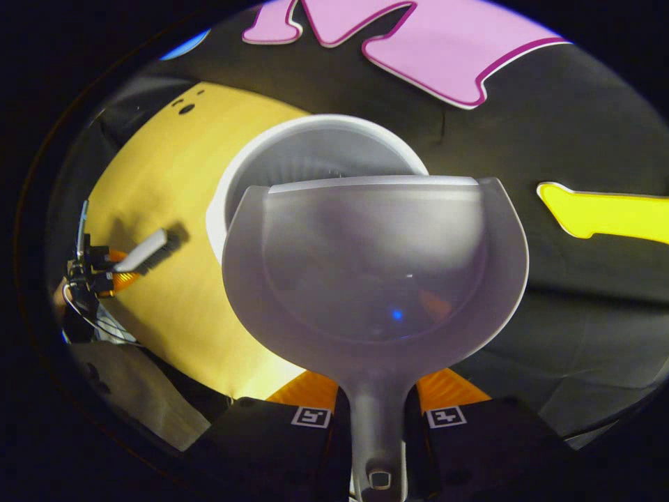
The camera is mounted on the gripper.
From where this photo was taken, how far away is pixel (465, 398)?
about 6.6 cm
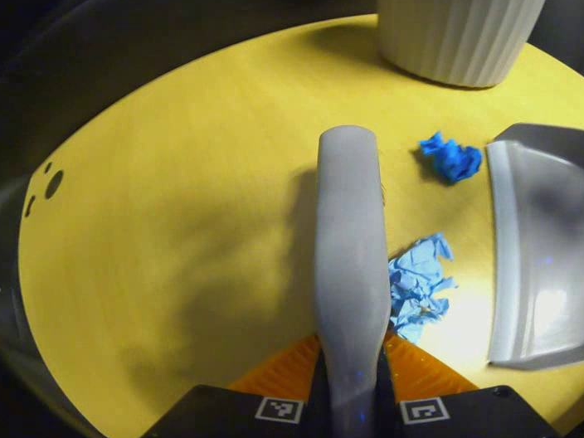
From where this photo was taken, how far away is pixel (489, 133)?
about 19.3 cm
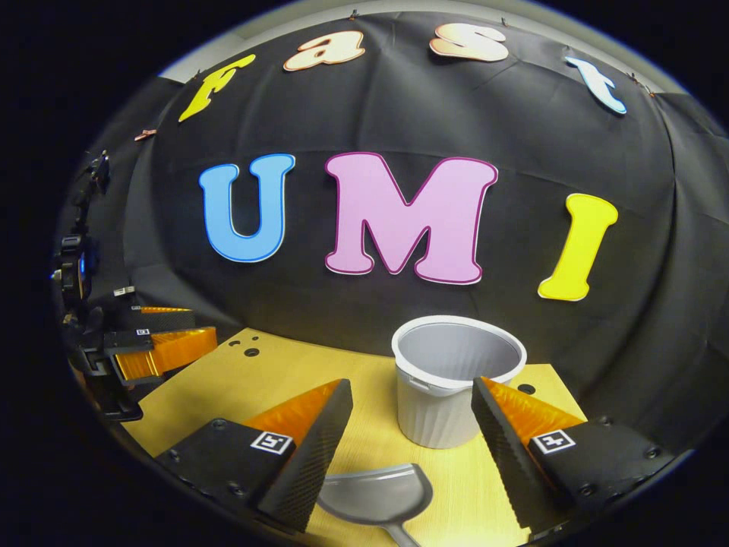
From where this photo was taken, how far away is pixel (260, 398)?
about 53.1 cm
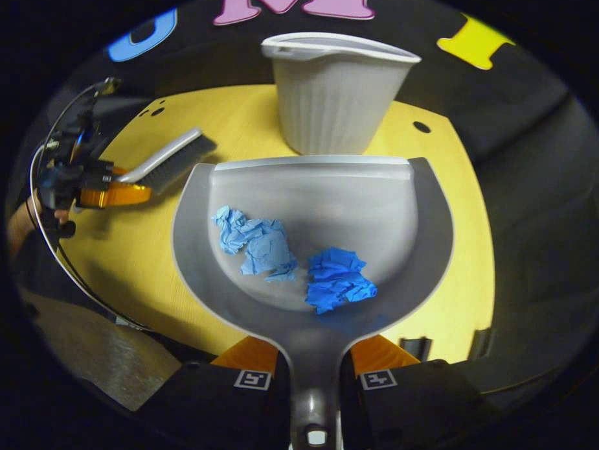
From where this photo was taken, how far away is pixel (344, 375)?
about 6.9 cm
